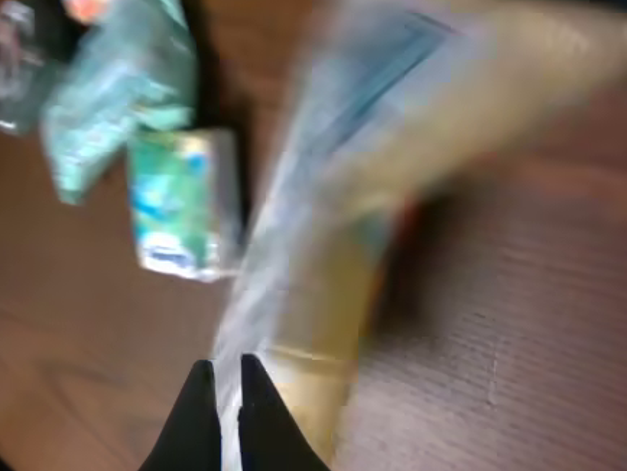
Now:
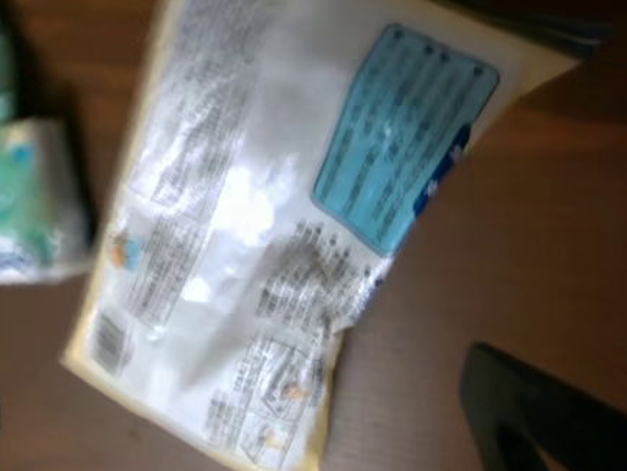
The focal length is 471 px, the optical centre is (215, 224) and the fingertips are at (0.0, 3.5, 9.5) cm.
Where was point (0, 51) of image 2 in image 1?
[188, 58]
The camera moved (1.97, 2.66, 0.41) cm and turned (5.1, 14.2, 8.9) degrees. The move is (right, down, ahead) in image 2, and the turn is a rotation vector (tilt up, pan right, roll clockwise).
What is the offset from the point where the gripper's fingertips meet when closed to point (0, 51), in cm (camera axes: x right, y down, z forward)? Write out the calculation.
In image 1: (188, 58)
Lens distortion: small
Corrected for the turn = (188, 58) rotated by (-5.1, -14.2, -8.9) degrees = (46, 112)
Shift in y = 112 - 51 = 61 px
Pixels from centre = 112 - 224 = -112 px
Depth = (focal length * move down - pixels from centre * move ahead) / shift = (471 * 2.66 - (-112) * 0.41) / 61 = (1252.86 - (-45.92)) / 61 = 1298.78 / 61 = 21.3 cm
Right of the camera = (x - centre x) * depth / focal length = (0 - 215) * 21.3 / 471 = -9.7 cm
Down from the camera = (y - centre y) * depth / focal length = (51 - 224) * 21.3 / 471 = -7.8 cm
From the fingertips = (right, down, depth) - fingertips = (-9.7, -7.8, 21.3) - (0.0, 3.5, 9.5) = (-9.7, -11.3, 11.8) cm
Would closing now pinch that exact spot? no
